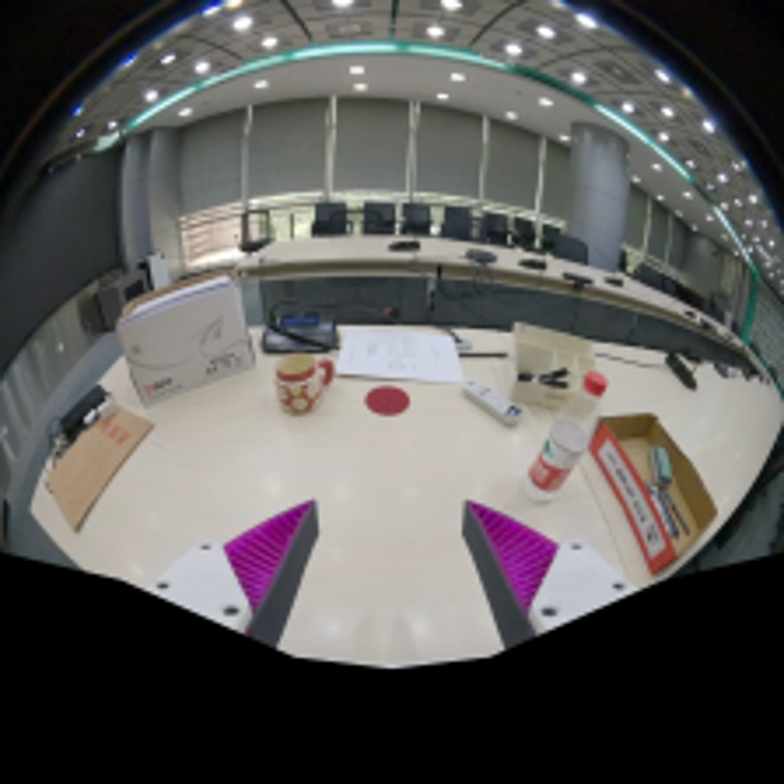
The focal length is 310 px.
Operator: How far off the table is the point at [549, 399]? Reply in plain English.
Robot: Measured up from the table, the point at [549, 399] is at 1.1 in.
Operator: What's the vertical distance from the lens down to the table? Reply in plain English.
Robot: The camera is 15.5 in above the table.
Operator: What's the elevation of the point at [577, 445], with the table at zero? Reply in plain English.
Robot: Relative to the table, the height of the point at [577, 445] is 5.2 in.
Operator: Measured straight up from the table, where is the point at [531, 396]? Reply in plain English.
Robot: The point at [531, 396] is 0.9 in above the table.
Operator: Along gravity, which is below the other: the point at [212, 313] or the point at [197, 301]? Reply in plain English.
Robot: Of the point at [212, 313] and the point at [197, 301], the point at [212, 313] is lower.
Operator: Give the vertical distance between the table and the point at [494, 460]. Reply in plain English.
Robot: Relative to the table, the height of the point at [494, 460] is 0.0 in.
